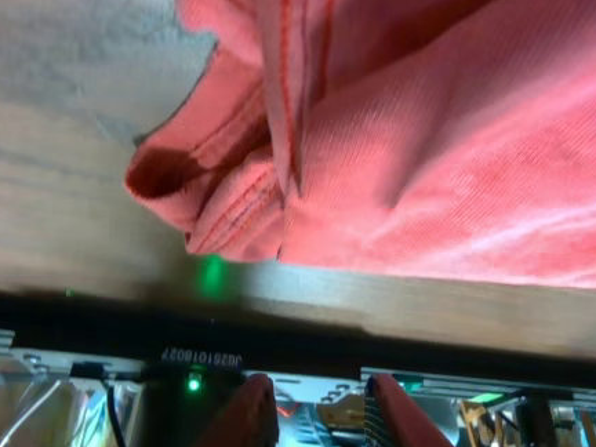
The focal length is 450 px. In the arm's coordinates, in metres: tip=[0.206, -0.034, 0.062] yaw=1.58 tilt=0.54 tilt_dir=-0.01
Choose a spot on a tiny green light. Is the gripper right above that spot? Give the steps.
Tiny green light: pixel (195, 385)
Going straight down, the gripper lands at: (321, 209)
Error right in the image ≈ -0.072 m
Error up in the image ≈ -0.167 m
Image right, in the arm's axes = (cos(yaw), sin(yaw)) = (cos(1.58), sin(1.58)) = (-0.009, 1.000)
Image up, in the arm's axes = (-sin(yaw), cos(yaw)) = (-1.000, -0.009)
Move = error right × image right + error up × image up = -0.072 × (-0.009, 1.000) + (-0.167) × (-1.000, -0.009) = (0.168, -0.070) m
New position = tip + move = (0.206, -0.034) + (0.168, -0.070) = (0.374, -0.104) m
Length of the move = √(0.168² + (-0.070)²) = 0.182 m
Lined up (within 0.02 m)? 0.182 ≥ 0.02, so no
